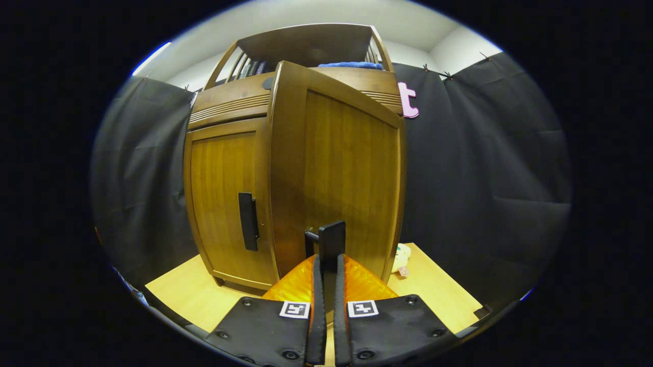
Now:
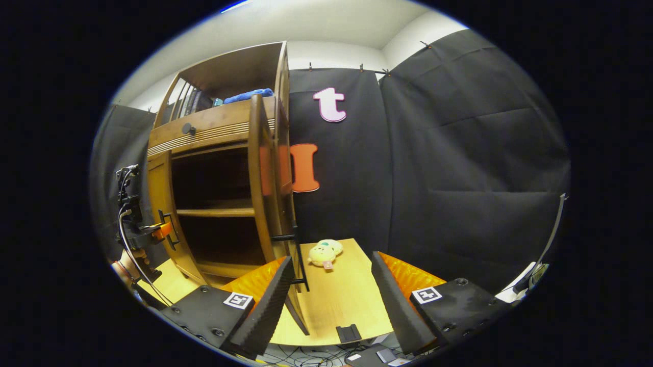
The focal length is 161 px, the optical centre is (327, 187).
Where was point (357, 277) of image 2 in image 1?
[431, 285]
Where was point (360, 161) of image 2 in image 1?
[432, 162]
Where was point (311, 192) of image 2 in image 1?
hidden
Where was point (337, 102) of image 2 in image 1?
[410, 98]
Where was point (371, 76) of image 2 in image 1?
[436, 77]
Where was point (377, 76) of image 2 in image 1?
[441, 78]
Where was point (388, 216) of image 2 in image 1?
[450, 221]
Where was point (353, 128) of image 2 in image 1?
[425, 126]
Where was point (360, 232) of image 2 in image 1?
[424, 236]
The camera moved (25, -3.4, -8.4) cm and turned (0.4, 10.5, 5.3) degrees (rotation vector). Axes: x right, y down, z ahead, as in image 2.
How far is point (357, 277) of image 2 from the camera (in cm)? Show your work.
Match in image 1: (431, 285)
Lens distortion: too large to triangulate
Depth ≈ 59.2 cm
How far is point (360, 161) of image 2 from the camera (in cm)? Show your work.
Match in image 1: (432, 162)
Lens distortion: too large to triangulate
Depth ≈ 103.4 cm
